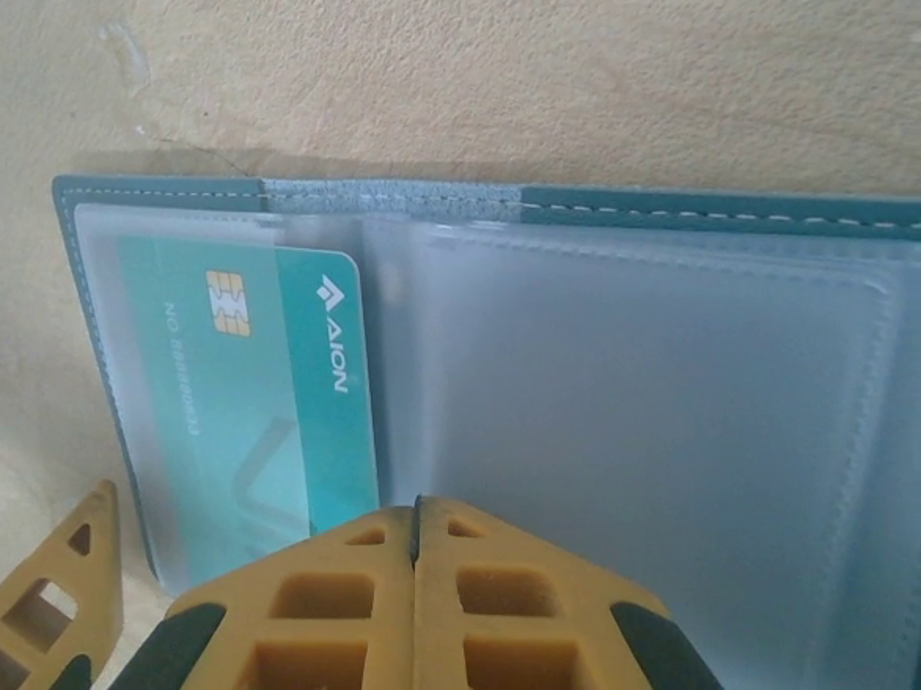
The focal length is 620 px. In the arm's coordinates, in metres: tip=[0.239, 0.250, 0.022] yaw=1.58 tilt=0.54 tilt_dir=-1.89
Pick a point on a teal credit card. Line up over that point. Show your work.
Teal credit card: pixel (253, 392)
Where the gripper would land: (457, 490)
Gap right in the image ≈ -0.033 m
Gap up in the image ≈ 0.015 m
Image right, in the arm's axes = (cos(yaw), sin(yaw)) = (cos(1.58), sin(1.58)) = (-0.009, 1.000)
Image up, in the arm's axes = (-sin(yaw), cos(yaw)) = (-1.000, -0.009)
Move = gap right × image right + gap up × image up = -0.033 × (-0.009, 1.000) + 0.015 × (-1.000, -0.009) = (-0.015, -0.033) m
Goal = tip + move = (0.239, 0.250) + (-0.015, -0.033) = (0.224, 0.217) m
Length of the move = √((-0.015)² + (-0.033)²) = 0.036 m
Lined up before moving (within 0.02 m)? 0.036 ≥ 0.02, so no
